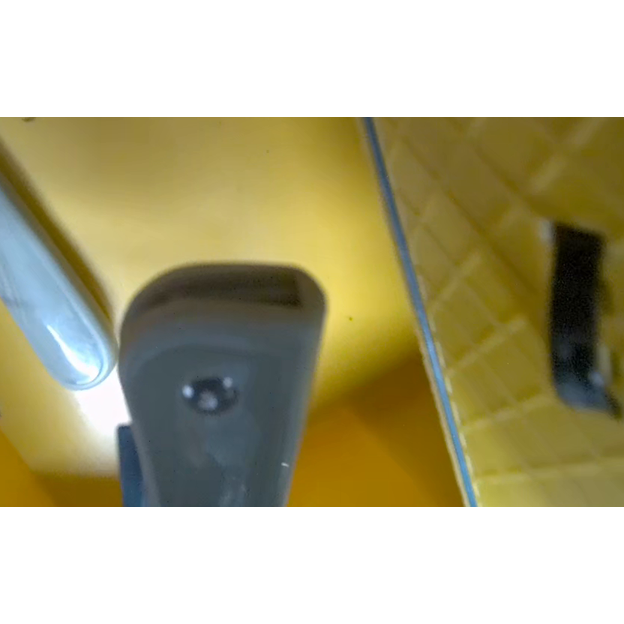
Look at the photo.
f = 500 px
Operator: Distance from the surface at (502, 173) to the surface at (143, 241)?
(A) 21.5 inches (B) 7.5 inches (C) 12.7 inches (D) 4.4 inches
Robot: D
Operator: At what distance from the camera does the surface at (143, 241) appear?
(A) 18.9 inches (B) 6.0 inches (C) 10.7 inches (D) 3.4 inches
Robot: B
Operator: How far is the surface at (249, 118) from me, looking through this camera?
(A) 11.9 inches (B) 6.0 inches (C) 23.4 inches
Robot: B
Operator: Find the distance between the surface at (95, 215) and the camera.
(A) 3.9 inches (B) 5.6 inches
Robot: B
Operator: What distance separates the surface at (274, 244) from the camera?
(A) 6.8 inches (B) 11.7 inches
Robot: A
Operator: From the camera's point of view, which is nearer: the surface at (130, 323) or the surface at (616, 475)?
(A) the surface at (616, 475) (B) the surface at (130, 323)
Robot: B
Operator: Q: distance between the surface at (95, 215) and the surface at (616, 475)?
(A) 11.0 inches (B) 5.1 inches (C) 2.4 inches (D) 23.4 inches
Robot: B
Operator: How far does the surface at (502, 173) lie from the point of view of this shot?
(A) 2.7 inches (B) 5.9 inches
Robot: A
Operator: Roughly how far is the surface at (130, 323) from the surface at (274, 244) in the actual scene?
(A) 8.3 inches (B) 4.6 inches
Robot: B
